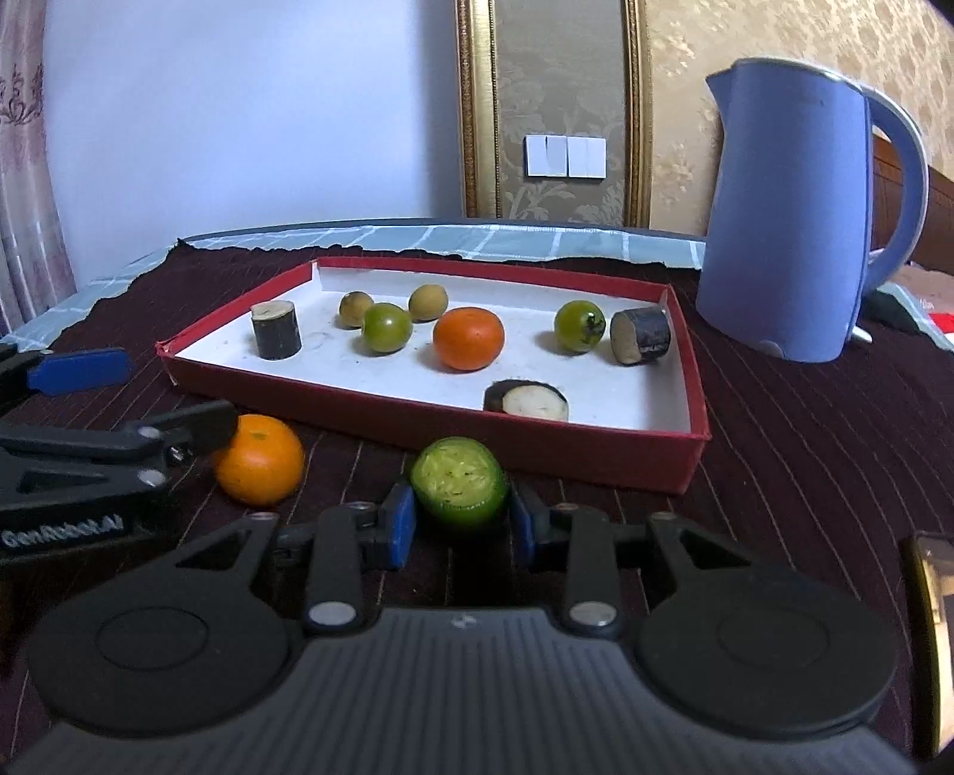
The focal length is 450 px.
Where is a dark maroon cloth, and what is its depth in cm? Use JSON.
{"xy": [805, 448], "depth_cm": 18.8}
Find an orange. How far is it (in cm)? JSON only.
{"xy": [259, 459], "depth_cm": 17.3}
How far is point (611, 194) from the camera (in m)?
0.873
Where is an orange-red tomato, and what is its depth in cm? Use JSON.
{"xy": [468, 338], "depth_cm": 25.7}
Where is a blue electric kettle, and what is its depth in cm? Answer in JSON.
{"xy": [793, 209], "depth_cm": 23.5}
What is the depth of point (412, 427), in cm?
20.1
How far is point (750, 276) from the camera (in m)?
0.280
